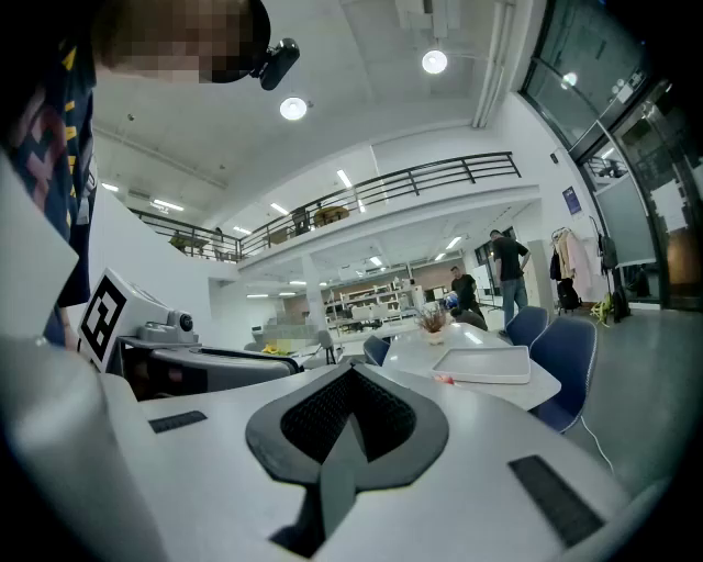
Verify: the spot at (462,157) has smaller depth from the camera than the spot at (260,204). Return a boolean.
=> True
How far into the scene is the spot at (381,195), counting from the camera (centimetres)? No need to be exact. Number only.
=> 334
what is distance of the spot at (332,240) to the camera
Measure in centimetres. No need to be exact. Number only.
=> 339
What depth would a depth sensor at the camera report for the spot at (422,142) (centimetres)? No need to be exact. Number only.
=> 313
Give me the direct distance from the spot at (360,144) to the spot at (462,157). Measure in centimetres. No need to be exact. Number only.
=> 241
